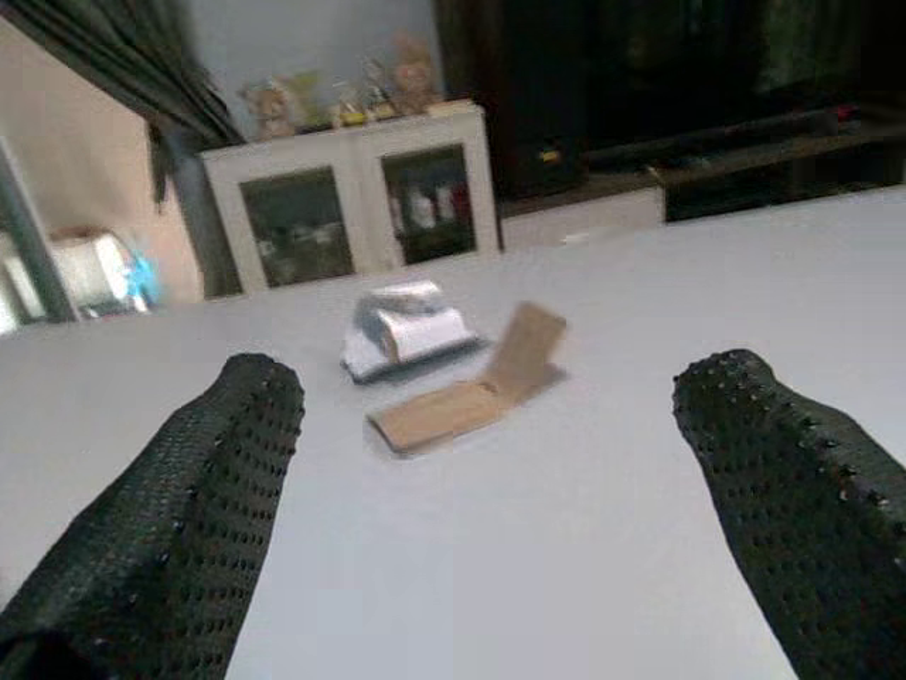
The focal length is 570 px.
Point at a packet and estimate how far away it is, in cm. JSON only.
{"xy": [402, 327], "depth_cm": 42.5}
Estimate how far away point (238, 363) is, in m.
0.089
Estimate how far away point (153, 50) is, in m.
1.325
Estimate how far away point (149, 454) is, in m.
0.068
